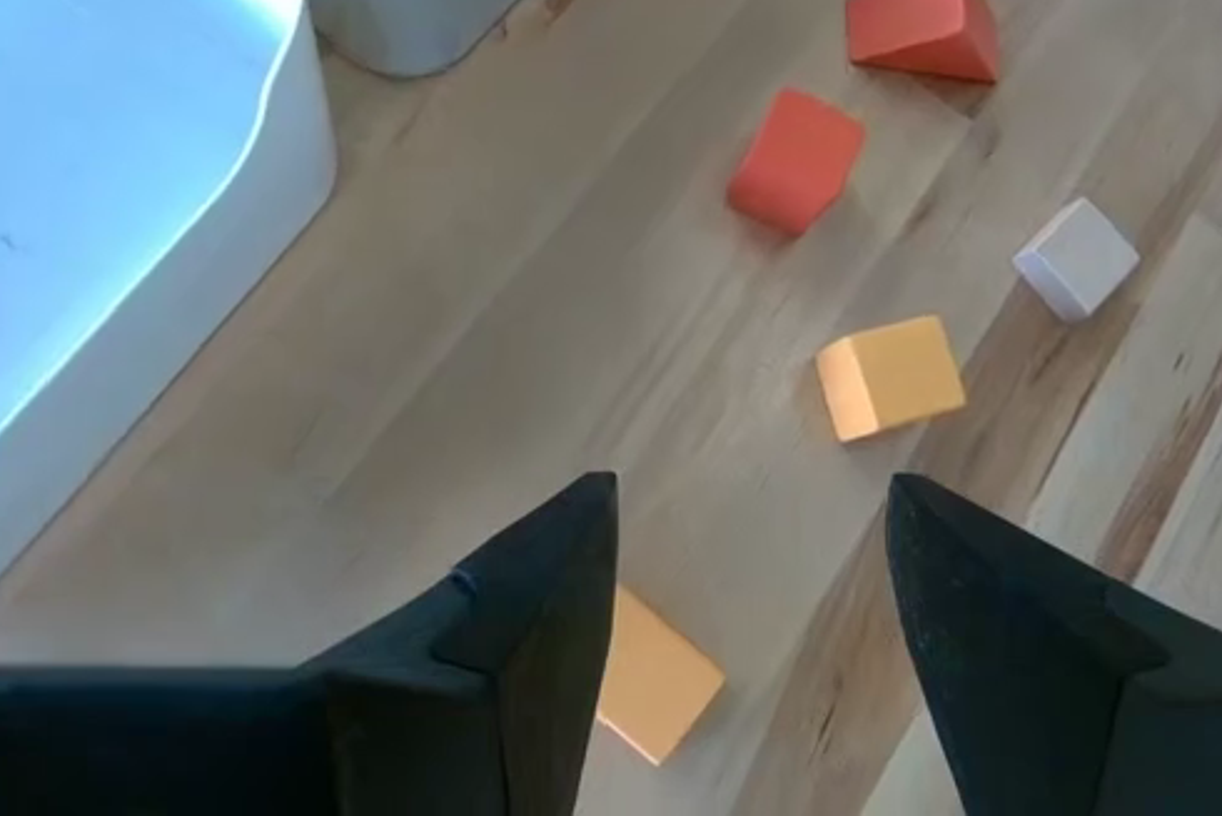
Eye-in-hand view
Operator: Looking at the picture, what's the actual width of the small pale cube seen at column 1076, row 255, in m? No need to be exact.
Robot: That'd be about 0.03 m.
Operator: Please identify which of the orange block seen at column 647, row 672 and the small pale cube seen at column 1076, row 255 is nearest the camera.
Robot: the orange block
